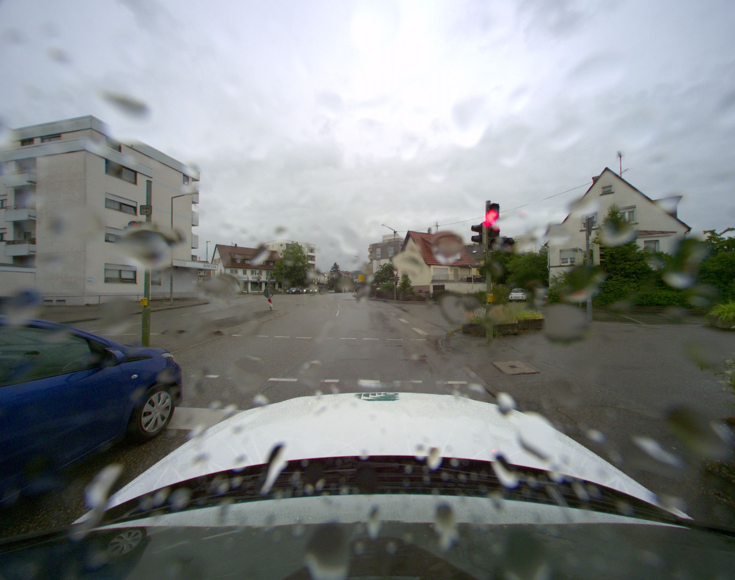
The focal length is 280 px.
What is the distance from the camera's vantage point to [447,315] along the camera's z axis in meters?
14.9

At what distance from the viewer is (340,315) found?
606 inches

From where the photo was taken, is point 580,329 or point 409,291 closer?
point 580,329

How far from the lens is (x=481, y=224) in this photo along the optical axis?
22.3ft

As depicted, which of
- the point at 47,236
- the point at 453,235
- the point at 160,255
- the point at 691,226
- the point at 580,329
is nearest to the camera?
the point at 580,329

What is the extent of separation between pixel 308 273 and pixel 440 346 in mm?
71538

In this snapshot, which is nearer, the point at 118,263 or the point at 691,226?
the point at 691,226

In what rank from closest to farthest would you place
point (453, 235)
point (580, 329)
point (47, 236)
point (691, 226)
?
point (580, 329) → point (691, 226) → point (47, 236) → point (453, 235)

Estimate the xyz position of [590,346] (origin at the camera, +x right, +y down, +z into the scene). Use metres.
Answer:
(4.81, 1.27, 6.07)

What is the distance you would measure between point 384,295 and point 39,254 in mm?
31372

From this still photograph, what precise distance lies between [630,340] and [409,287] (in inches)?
1046

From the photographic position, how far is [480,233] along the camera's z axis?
7.07 m

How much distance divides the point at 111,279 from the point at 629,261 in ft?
131

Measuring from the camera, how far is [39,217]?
72.4 ft

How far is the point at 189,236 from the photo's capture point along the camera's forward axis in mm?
32397

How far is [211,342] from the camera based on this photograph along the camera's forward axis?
7.69 m

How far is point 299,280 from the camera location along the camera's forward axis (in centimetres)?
7619

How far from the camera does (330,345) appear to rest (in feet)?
24.1

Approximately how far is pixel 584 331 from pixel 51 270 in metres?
34.6

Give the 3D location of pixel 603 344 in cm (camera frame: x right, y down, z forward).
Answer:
(527, 127, 630)

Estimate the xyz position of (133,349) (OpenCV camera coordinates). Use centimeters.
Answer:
(-232, 58, 267)

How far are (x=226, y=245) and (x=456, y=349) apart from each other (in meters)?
81.5

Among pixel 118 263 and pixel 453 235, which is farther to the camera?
pixel 453 235
